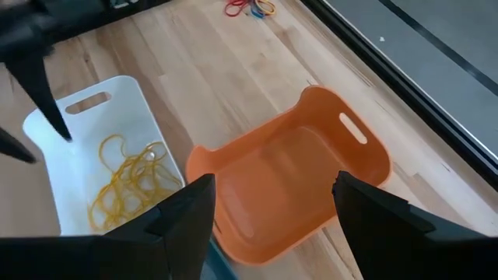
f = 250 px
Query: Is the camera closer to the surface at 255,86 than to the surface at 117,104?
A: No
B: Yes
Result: A
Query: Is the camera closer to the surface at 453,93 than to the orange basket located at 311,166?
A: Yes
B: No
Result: B
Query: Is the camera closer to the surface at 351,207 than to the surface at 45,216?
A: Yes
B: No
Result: A
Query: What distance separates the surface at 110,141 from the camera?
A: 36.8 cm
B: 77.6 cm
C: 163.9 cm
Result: A
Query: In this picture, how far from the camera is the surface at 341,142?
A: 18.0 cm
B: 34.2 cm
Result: B
